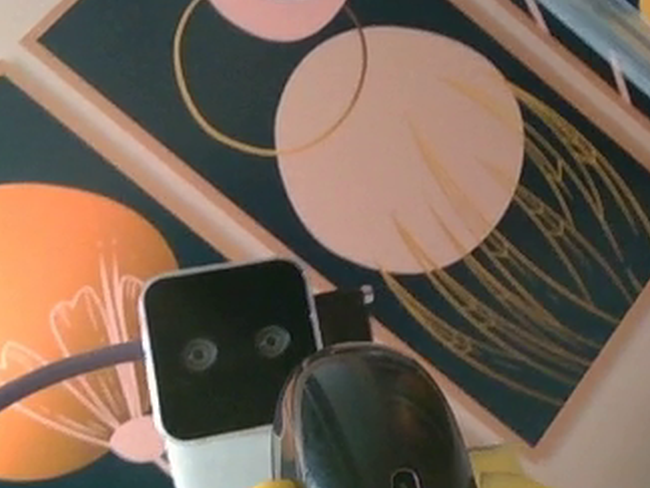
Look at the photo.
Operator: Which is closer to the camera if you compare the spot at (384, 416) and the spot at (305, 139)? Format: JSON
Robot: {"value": "spot at (384, 416)"}
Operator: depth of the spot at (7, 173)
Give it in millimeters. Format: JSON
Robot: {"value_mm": 735}
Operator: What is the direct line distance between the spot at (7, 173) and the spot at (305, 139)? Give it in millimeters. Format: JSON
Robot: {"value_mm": 274}
